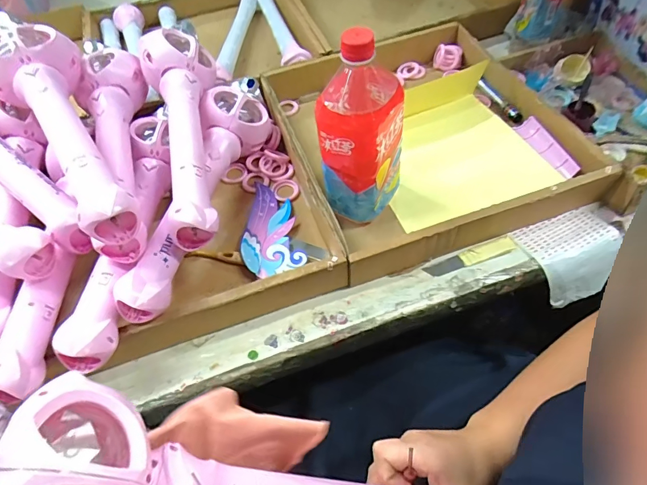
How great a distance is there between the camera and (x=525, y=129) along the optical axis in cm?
58.6

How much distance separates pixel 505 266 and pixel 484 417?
0.590 ft

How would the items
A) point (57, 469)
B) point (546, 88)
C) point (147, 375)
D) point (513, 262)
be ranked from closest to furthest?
point (57, 469) → point (147, 375) → point (513, 262) → point (546, 88)

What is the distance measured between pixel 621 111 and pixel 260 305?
596mm

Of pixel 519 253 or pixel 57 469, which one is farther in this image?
pixel 519 253

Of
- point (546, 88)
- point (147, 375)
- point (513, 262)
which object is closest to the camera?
point (147, 375)

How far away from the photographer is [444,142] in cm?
58.8

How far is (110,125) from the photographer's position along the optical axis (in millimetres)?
489

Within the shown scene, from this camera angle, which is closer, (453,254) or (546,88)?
(453,254)

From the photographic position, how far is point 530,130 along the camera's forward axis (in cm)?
58.0

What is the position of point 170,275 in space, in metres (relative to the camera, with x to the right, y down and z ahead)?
(-0.151, 0.032, 0.405)

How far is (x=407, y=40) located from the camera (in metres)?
0.692

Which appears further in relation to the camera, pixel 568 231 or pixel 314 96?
pixel 314 96

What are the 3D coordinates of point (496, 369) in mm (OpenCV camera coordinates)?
(210, 154, 498)

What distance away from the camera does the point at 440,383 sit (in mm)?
509

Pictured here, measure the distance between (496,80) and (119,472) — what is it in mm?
659

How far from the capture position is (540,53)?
653 millimetres

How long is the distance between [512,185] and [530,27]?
0.309 metres

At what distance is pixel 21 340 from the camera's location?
1.202ft

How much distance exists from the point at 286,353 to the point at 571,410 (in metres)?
0.261

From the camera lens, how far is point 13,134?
504 mm

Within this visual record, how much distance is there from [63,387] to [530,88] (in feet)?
2.257

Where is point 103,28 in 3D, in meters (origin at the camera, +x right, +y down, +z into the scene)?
(-0.421, -0.410, 0.786)
